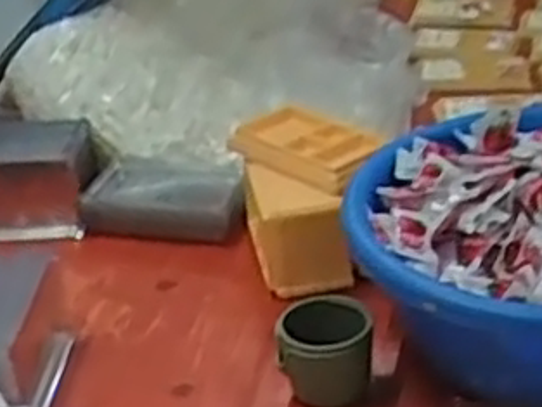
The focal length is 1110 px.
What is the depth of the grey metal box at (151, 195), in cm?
103.9
